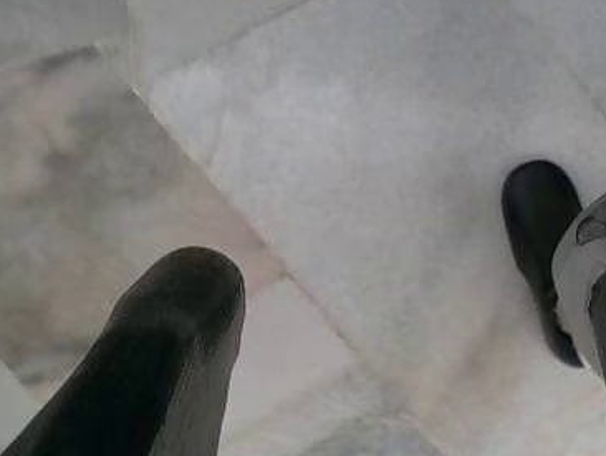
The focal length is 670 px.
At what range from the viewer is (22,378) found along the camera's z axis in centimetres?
64.5

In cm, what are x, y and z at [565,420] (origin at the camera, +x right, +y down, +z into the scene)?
(23.3, 17.1, 56.6)

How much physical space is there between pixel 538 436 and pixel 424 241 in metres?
0.20

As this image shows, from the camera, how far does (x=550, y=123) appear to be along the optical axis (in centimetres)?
54.8

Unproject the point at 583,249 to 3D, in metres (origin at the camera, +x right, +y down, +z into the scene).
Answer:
(0.125, 0.010, 0.287)

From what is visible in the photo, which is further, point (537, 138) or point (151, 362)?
point (537, 138)

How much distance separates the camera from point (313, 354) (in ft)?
1.98

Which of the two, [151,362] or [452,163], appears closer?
[151,362]

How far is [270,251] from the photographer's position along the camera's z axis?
60.0 cm

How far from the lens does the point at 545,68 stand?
0.54 metres

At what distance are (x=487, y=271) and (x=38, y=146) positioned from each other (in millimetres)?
410

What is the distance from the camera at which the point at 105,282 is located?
24.48 inches

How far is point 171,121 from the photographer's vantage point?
599 mm

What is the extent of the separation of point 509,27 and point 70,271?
439 millimetres

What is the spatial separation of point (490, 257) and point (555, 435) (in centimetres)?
17.0

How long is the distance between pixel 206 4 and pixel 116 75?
3.90 inches

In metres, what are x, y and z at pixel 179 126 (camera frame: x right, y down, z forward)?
(-0.105, -0.087, 0.599)

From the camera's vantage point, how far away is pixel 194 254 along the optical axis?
102 millimetres

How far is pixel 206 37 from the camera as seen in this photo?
1.930 feet

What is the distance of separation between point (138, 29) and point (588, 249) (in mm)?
447
